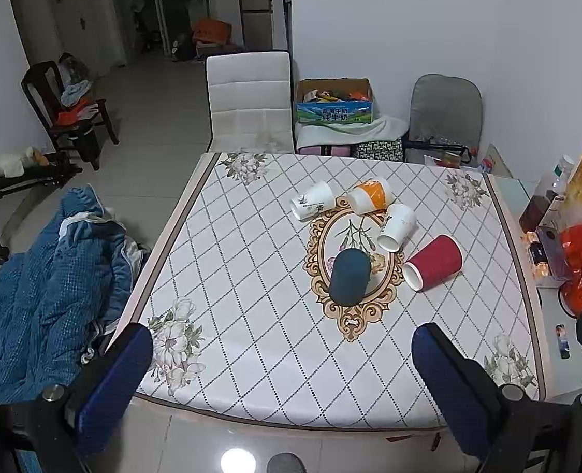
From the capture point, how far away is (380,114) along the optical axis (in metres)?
1.432

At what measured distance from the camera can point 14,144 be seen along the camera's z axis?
61.63 inches

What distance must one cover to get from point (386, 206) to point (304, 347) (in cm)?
38.6

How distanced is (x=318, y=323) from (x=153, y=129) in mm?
2542

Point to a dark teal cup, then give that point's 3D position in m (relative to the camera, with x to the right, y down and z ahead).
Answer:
(350, 277), at (0.099, 0.068, 0.519)

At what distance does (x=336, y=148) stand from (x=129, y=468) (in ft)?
5.323

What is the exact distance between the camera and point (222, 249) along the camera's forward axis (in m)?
0.681

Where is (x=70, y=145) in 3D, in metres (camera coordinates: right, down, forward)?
(-1.807, -0.741, 2.067)

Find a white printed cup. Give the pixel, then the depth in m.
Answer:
[313,200], 0.699 m

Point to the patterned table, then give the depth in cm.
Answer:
(237, 274), 63.7 cm

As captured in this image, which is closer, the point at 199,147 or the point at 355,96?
the point at 355,96

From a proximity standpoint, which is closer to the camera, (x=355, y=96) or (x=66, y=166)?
(x=355, y=96)

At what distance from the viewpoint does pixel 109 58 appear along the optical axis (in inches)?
145.41

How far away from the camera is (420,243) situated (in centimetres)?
68.2

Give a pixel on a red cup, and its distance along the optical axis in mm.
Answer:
(434, 262), 566 mm

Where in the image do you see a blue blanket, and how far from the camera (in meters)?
(41, 311), 0.823 meters

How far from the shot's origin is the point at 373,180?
2.334ft

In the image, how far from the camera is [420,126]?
4.645 feet

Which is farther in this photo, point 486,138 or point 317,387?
point 486,138

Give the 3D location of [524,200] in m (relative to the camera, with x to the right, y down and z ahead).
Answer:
(0.725, -0.108, 0.784)

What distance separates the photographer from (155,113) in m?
2.701

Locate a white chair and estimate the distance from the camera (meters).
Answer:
(250, 101), 1.392 meters

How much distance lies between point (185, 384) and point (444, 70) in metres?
1.607
